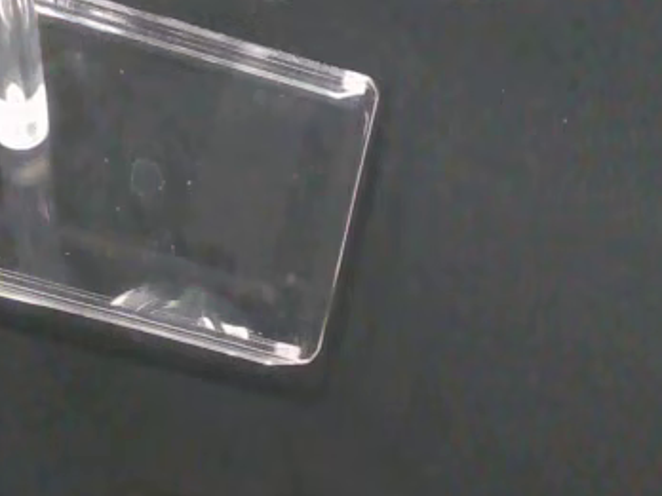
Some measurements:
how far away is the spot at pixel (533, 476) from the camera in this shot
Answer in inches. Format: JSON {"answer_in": 13.2}
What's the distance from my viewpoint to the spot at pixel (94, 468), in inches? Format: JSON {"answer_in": 12.3}
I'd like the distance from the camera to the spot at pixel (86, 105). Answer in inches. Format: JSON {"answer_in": 13.7}
